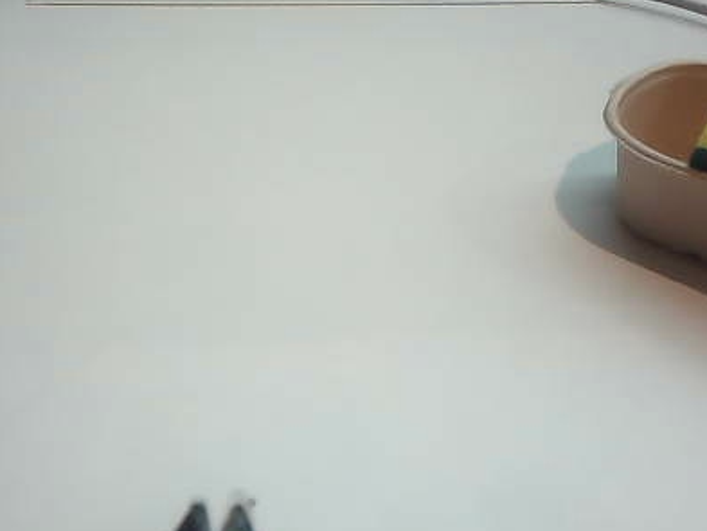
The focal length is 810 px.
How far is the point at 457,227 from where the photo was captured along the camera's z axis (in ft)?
1.20

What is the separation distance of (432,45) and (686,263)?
22.9 cm

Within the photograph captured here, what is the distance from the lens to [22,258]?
0.33 meters

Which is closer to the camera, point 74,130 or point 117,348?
point 117,348

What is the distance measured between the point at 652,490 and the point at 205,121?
0.27 m

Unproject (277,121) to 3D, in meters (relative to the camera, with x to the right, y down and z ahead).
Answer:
(-0.040, -0.077, 0.428)

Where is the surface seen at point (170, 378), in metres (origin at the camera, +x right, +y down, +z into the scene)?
(-0.064, 0.039, 0.283)

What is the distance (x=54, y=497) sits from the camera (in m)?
0.24

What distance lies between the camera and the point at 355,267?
33.8cm

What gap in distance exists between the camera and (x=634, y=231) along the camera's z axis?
0.37 meters

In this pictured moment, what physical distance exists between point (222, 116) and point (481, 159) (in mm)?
138

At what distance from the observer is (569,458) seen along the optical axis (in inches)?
10.70

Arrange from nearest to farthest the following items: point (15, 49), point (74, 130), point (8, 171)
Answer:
point (8, 171), point (74, 130), point (15, 49)

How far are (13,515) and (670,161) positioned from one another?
0.27 m

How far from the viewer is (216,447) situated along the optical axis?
10.36 inches

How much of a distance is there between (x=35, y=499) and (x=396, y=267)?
0.536ft

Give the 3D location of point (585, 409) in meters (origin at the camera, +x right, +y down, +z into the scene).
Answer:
(0.079, 0.049, 0.289)

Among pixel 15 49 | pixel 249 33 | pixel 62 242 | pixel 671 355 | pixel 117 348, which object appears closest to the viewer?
pixel 117 348

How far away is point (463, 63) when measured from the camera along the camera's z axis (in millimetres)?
497

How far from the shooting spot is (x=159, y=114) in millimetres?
425

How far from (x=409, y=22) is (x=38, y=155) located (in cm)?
27.0

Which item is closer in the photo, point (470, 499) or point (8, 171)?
point (470, 499)

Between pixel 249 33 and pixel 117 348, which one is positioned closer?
pixel 117 348
